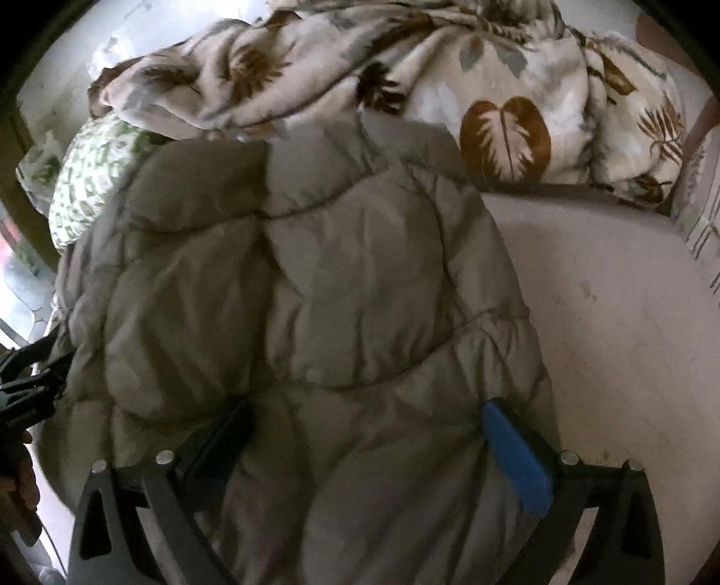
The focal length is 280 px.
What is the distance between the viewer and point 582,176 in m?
0.228

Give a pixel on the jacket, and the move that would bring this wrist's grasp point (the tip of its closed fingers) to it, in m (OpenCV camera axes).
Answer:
(314, 279), offset (-0.023, -0.053, -0.007)

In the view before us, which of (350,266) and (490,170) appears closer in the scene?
(350,266)

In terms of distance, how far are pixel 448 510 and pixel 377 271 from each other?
10.6 centimetres

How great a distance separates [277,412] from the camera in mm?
110

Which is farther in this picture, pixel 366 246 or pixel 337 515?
pixel 366 246

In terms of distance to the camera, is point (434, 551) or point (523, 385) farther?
point (523, 385)

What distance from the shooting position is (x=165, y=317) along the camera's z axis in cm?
9.8

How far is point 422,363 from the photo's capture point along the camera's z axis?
0.393 ft

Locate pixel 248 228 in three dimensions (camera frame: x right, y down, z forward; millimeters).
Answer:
(-61, -46, 131)

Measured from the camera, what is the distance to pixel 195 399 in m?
0.099

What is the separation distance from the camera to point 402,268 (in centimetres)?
12.3

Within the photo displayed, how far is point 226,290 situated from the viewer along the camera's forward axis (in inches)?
4.48

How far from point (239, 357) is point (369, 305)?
0.061 metres

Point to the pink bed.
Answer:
(608, 315)

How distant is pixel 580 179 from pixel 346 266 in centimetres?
33.2

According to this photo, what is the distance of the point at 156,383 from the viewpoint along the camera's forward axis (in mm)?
88

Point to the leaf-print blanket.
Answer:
[405, 77]

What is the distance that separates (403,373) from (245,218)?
11.4 cm

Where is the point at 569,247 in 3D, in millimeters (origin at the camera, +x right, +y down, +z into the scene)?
(226, -76, 238)
